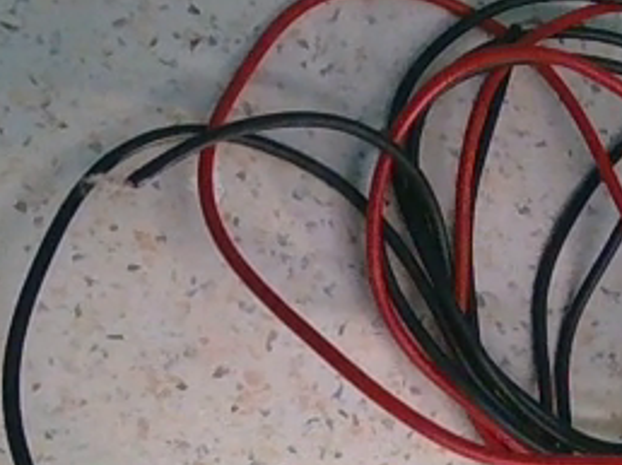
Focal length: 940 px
What's the range from the camera to pixel (546, 22)? Report lengths in inches.
about 9.4 inches
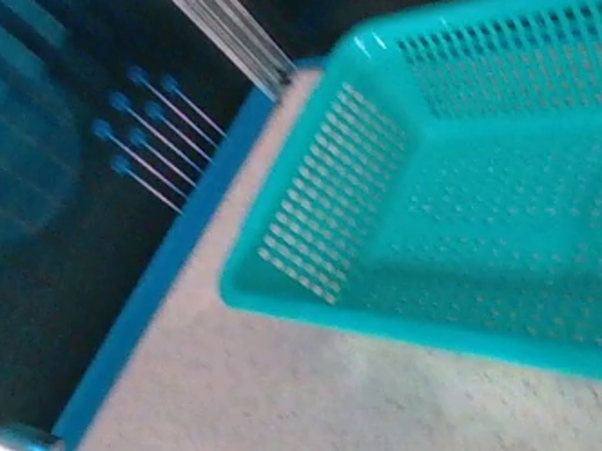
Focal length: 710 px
What's the range from the camera to pixel (459, 435)? Report lengths in inches.
about 17.5 inches
